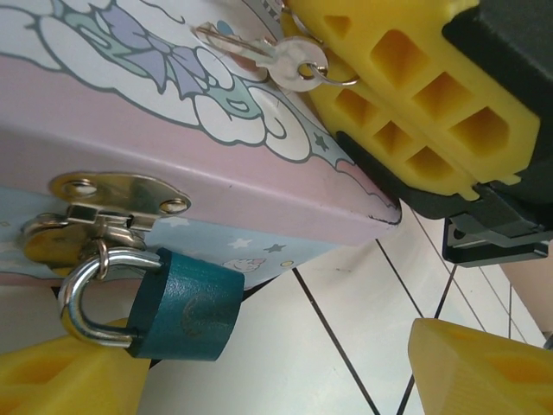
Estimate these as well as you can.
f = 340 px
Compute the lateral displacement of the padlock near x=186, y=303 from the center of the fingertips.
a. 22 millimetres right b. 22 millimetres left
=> b.
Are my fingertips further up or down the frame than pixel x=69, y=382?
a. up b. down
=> a.
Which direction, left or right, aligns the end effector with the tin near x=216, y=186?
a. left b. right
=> a.
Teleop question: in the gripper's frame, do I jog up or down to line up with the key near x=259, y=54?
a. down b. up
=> b.
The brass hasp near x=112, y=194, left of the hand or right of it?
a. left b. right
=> a.
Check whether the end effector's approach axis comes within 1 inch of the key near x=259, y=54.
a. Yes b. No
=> b.
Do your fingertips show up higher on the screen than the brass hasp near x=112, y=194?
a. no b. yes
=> a.
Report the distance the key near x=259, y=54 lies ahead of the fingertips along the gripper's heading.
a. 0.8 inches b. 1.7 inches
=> a.
